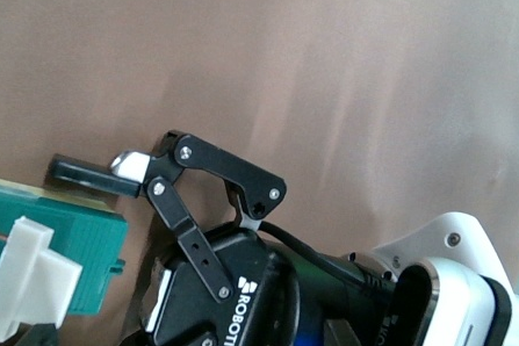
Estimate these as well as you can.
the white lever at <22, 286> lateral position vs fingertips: Left: 5.3 centimeters
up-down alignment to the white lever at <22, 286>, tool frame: Up: 2.3 centimeters
